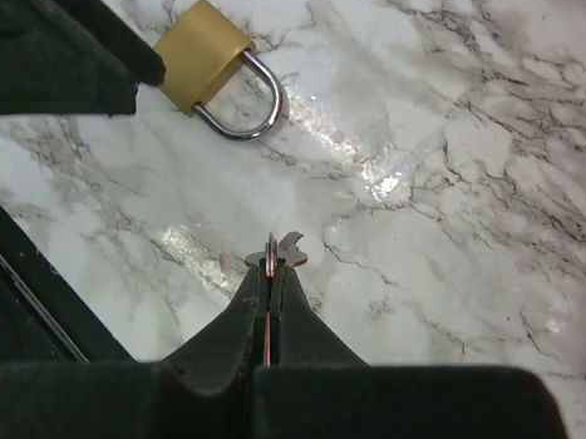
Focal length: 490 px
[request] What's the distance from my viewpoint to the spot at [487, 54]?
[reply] 305 millimeters
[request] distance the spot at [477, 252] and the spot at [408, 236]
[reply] 42 millimeters
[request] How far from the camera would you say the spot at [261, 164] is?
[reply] 329 millimeters
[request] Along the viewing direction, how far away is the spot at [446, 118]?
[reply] 307 millimeters
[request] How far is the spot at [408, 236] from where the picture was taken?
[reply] 305 millimeters
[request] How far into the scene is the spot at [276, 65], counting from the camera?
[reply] 333 millimeters
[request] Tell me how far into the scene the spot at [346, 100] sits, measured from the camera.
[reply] 321 millimeters
